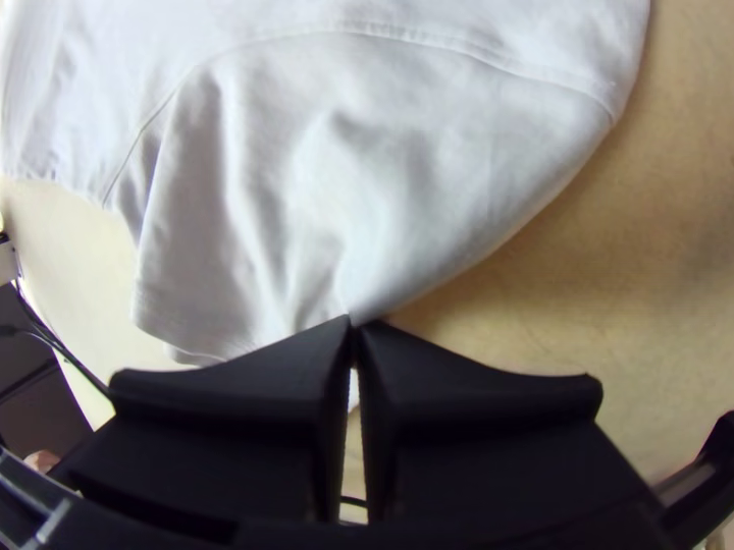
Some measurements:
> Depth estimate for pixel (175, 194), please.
Measured from the camera, pixel (175, 194) is 124 millimetres away.
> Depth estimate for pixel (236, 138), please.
Measured from the camera, pixel (236, 138) is 111 millimetres away.
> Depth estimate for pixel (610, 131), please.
Measured from the camera, pixel (610, 131) is 78 millimetres away.
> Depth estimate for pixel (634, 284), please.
Measured from the camera, pixel (634, 284) is 92 millimetres away.
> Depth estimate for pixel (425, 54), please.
Measured from the camera, pixel (425, 54) is 84 millimetres away.
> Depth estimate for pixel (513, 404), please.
Measured from the camera, pixel (513, 404) is 39 millimetres away.
